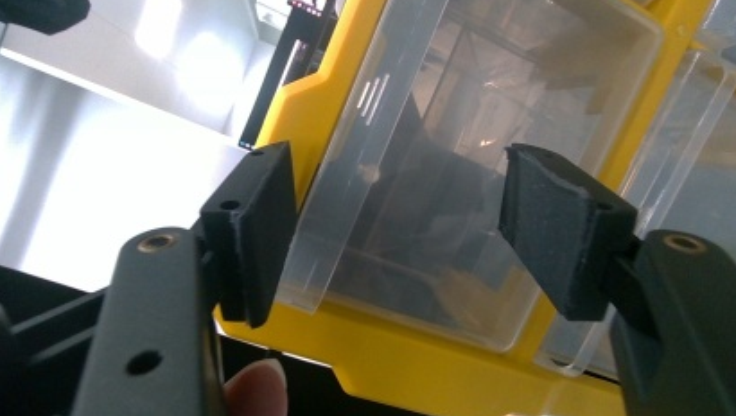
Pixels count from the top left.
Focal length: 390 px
the surface at x=115, y=164 depth value (inches): 57
the surface at x=227, y=278 camera depth (inches): 3
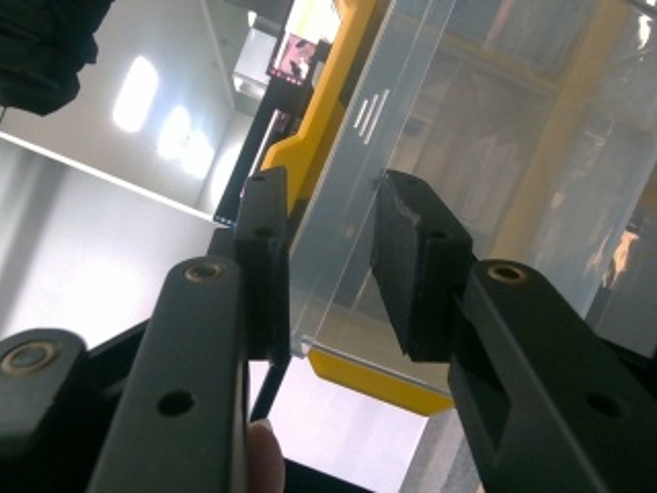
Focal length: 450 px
the surface at x=132, y=44 depth value (inches): 66
the surface at x=257, y=280 camera depth (inches): 3
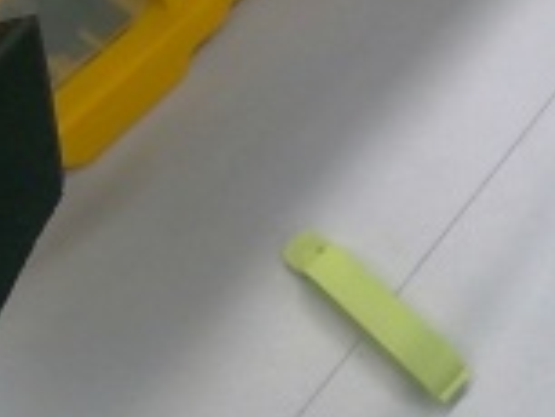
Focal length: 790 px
the small flat lime-green strip at x=379, y=317 depth value (inches): 9
the surface at x=469, y=70 camera depth (inches): 11
